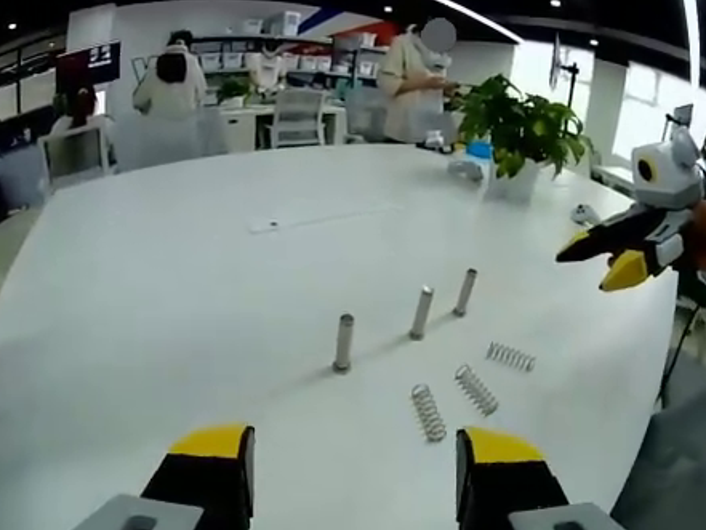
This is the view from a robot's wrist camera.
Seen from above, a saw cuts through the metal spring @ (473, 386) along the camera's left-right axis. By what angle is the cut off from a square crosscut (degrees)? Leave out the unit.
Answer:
27
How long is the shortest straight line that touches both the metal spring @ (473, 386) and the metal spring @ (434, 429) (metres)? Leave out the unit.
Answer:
0.032
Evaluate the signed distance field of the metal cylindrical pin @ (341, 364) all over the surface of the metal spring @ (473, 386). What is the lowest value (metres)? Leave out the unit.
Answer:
0.100
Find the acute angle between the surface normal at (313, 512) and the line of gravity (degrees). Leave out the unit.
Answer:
0
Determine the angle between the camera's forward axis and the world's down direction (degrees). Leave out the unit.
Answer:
60
